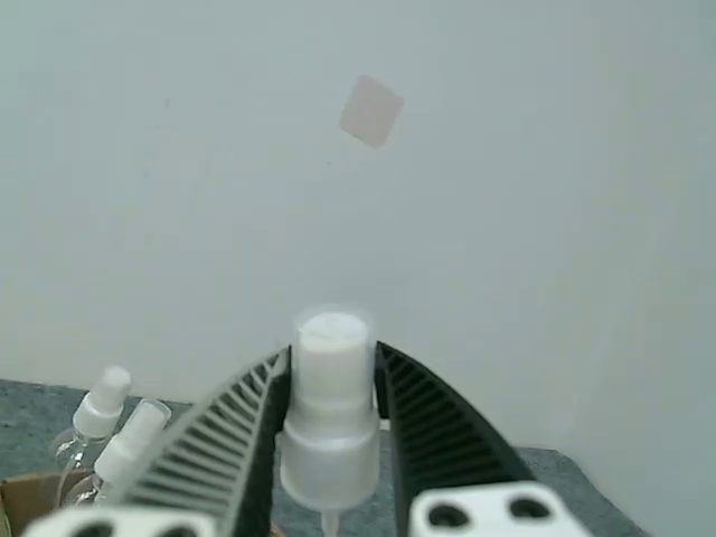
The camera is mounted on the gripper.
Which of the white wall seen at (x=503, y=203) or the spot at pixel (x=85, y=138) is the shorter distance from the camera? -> The spot at pixel (x=85, y=138).
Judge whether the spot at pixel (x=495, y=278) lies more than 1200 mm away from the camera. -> No.
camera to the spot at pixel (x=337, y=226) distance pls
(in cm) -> Around 56.7 cm.
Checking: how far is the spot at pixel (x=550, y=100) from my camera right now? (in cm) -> Around 61.2 cm.
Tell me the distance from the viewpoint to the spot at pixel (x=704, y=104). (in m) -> Around 0.702 m.
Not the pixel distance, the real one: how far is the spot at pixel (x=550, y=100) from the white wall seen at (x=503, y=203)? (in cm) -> Around 13.2 cm.
